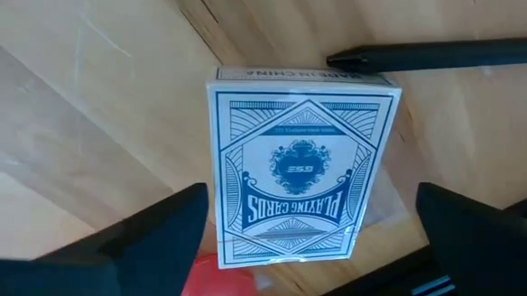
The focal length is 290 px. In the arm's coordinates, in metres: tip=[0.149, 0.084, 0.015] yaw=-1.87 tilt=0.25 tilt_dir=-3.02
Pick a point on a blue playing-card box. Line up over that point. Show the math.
Blue playing-card box: pixel (302, 165)
Going straight down, the gripper lands at: (312, 182)
Error right in the image ≈ -0.004 m
Error up in the image ≈ 0.008 m
Image right, in the arm's axes = (cos(yaw), sin(yaw)) = (cos(-1.87), sin(-1.87)) = (-0.295, -0.956)
Image up, in the arm's axes = (-sin(yaw), cos(yaw)) = (0.956, -0.295)
Move = error right × image right + error up × image up = -0.004 × (-0.295, -0.956) + 0.008 × (0.956, -0.295) = (0.009, 0.001) m
Goal = tip + move = (0.149, 0.084) + (0.009, 0.001) = (0.158, 0.085) m
Distance to move = √(0.009² + 0.001²) = 0.009 m
Already lined up (within 0.02 m)? 0.009 < 0.02, so yes
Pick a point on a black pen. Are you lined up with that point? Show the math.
Black pen: pixel (451, 51)
Going straight down, the gripper lands at: (312, 182)
Error right in the image ≈ 0.053 m
Error up in the image ≈ 0.046 m
Image right, in the arm's axes = (cos(yaw), sin(yaw)) = (cos(-1.87), sin(-1.87)) = (-0.295, -0.956)
Image up, in the arm's axes = (-sin(yaw), cos(yaw)) = (0.956, -0.295)
Move = error right × image right + error up × image up = 0.053 × (-0.295, -0.956) + 0.046 × (0.956, -0.295) = (0.028, -0.064) m
Goal = tip + move = (0.149, 0.084) + (0.028, -0.064) = (0.177, 0.020) m
Distance to move = √(0.028² + (-0.064)²) = 0.070 m
Lined up (within 0.02 m)? 0.070 ≥ 0.02, so no
